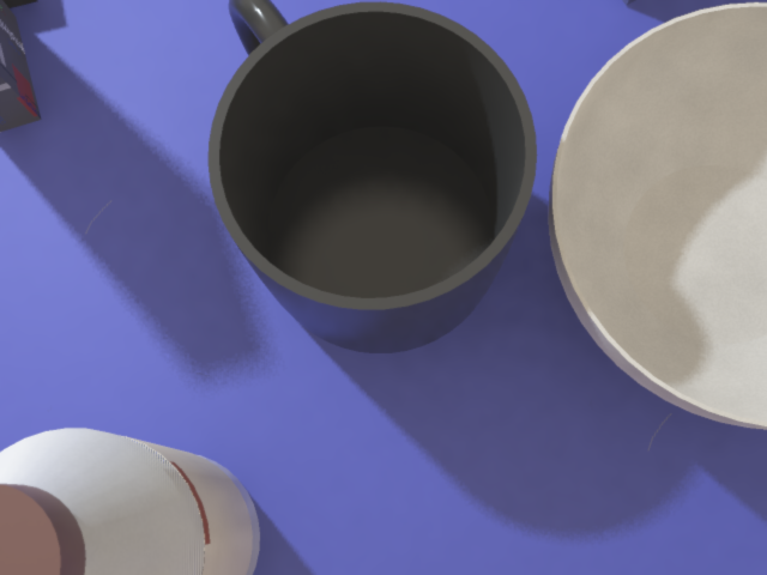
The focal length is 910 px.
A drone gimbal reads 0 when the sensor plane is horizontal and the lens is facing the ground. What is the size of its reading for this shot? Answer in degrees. 14 deg
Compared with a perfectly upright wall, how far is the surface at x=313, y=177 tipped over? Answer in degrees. 90 deg
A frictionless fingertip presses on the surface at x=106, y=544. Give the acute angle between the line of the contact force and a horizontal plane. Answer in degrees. 29 deg
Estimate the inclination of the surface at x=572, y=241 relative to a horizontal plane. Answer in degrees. 52 deg
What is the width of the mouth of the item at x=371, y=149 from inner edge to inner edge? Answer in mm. 81mm
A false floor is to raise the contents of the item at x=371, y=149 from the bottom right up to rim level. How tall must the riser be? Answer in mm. 74mm
